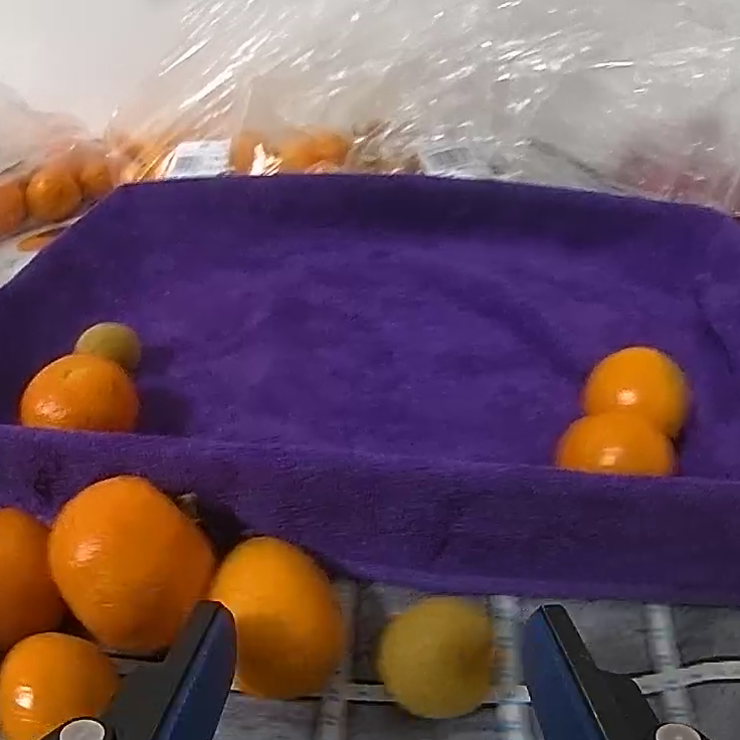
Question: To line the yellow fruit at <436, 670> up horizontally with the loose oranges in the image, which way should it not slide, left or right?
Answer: Right

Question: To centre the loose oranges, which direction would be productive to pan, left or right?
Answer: Left

